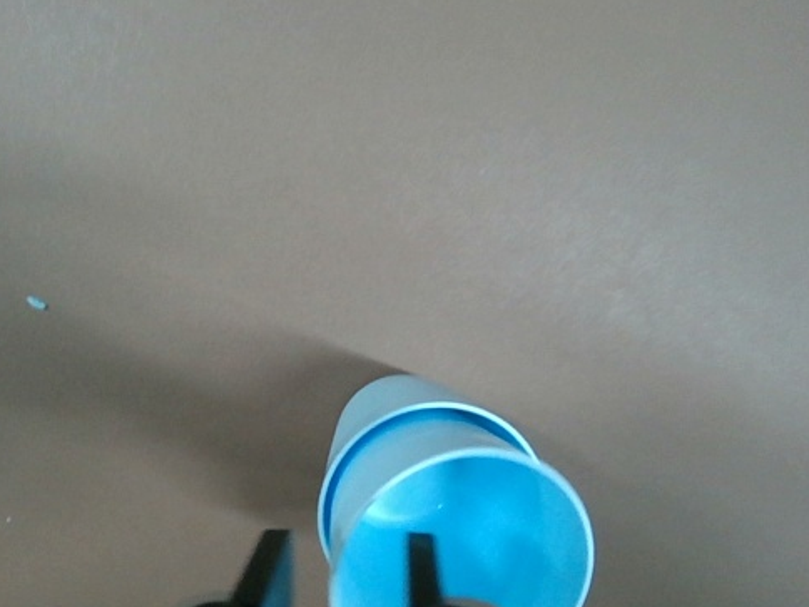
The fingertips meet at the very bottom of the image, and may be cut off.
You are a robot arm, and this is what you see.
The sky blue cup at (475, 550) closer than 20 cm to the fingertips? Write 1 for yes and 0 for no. 1
